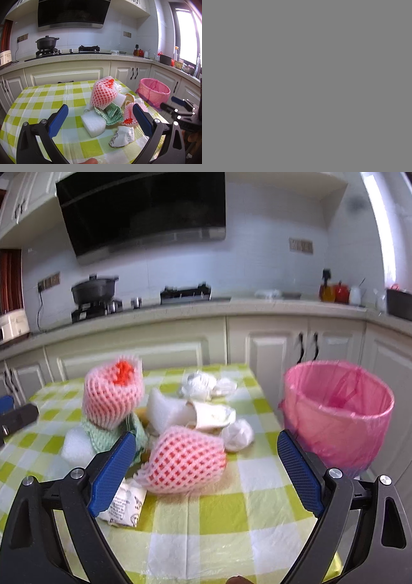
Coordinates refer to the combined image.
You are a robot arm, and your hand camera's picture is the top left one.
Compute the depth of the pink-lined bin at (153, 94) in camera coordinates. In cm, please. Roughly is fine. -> Roughly 35 cm
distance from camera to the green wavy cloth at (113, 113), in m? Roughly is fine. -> Roughly 0.23 m
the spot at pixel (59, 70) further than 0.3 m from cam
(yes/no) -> Yes
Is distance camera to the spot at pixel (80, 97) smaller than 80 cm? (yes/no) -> Yes
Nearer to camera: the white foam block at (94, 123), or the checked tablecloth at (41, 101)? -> The white foam block
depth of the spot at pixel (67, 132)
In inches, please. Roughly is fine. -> Roughly 8 in
